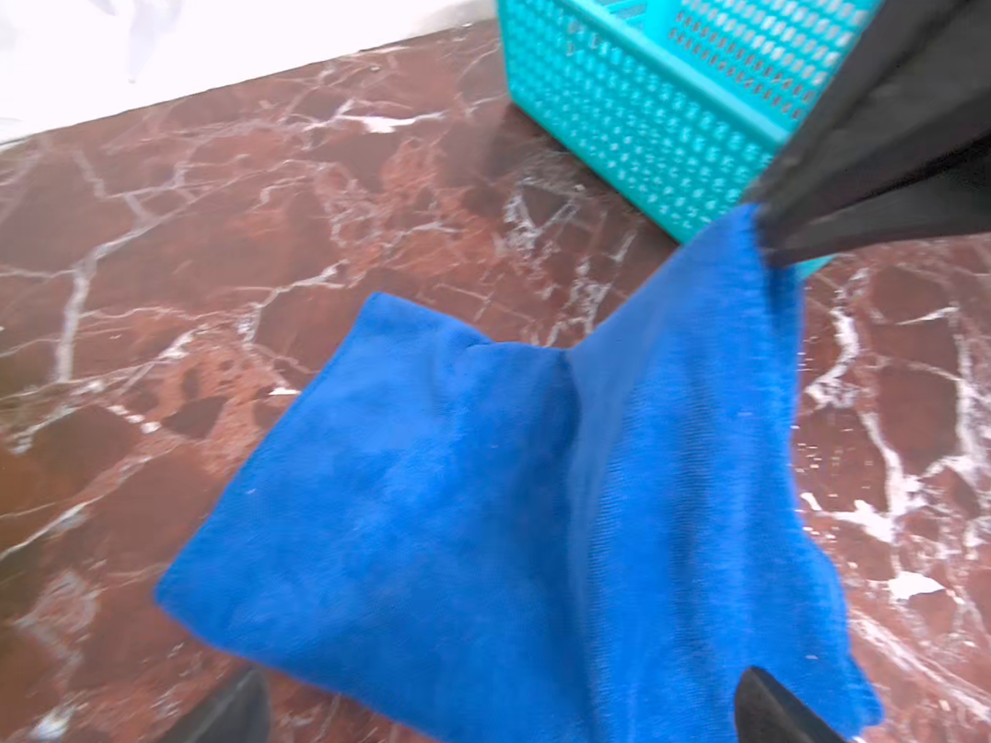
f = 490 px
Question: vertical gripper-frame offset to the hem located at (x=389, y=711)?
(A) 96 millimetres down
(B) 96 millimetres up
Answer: A

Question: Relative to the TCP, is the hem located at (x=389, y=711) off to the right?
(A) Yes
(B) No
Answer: B

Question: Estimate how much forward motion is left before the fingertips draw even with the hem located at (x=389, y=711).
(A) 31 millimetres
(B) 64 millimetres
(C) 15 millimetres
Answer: B

